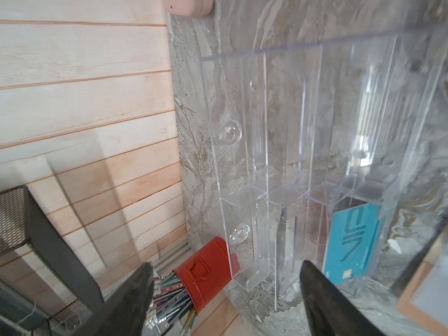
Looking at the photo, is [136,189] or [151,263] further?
[151,263]

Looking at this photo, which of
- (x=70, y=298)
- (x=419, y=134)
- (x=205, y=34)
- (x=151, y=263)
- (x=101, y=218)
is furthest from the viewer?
(x=151, y=263)

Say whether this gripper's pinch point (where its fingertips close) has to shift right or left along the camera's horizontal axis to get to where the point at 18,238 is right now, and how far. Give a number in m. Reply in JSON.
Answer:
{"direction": "left", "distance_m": 0.240}

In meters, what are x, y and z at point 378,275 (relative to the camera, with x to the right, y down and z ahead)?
(0.152, 0.098, 0.181)

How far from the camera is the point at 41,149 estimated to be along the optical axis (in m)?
0.31

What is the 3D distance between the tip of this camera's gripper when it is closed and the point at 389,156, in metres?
0.14

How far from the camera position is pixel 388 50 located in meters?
0.12

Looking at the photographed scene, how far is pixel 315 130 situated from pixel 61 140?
393mm

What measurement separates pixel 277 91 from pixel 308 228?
0.16 m

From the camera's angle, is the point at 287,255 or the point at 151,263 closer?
the point at 287,255

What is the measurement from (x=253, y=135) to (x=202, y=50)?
13.3 centimetres

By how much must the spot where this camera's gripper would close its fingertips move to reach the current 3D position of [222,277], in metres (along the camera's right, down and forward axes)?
(-0.006, 0.161, 0.294)

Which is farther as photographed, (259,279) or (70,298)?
(70,298)

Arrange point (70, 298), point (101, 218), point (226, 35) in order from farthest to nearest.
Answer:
1. point (70, 298)
2. point (101, 218)
3. point (226, 35)

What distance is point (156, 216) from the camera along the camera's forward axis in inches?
21.55

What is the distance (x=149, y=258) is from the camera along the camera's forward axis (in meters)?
0.62

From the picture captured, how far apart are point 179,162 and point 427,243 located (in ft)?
1.52

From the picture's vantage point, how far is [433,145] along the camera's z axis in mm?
121

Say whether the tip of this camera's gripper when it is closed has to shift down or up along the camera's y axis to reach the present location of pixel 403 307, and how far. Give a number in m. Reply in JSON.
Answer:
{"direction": "down", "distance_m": 0.066}

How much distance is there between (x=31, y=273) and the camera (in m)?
0.40

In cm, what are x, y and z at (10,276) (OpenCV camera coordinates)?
(-41.3, 19.6, 37.4)

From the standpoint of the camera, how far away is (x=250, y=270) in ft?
1.26

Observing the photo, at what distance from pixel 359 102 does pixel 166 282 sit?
406 millimetres

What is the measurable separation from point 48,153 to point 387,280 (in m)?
0.49

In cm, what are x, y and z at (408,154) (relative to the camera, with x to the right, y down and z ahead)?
(13.3, -0.9, 13.2)

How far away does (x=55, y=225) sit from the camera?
1.278 feet

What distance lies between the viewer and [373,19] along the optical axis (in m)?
0.12
